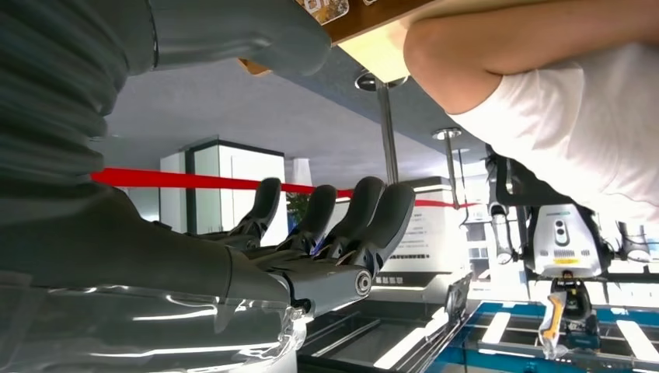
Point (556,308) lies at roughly 1.49 metres from the camera.
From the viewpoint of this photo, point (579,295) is 1.56 metres away.
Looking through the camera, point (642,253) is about 1.44 metres away.
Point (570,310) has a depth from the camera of 1.56 metres.
